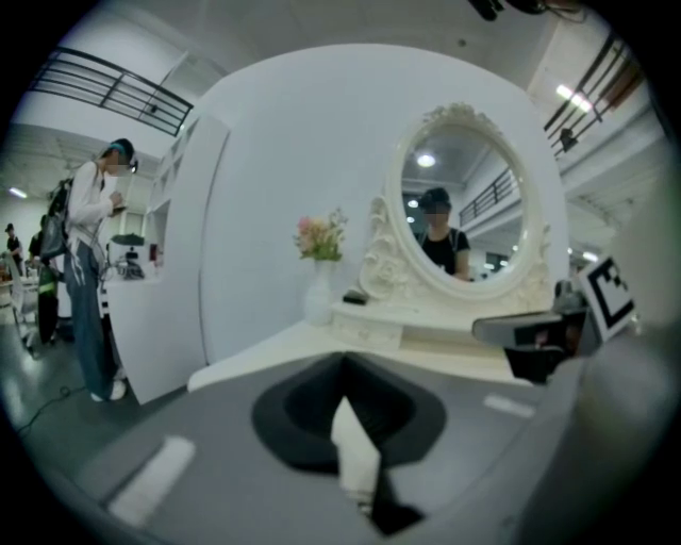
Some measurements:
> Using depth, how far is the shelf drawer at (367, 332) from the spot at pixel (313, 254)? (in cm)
approx. 25.5cm
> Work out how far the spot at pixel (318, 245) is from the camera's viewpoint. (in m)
approx. 0.431m
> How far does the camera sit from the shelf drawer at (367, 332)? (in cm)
approx. 35.9cm
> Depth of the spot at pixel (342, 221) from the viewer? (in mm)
approx. 394mm
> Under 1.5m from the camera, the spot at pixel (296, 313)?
yes
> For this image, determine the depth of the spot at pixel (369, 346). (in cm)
approx. 35.6cm
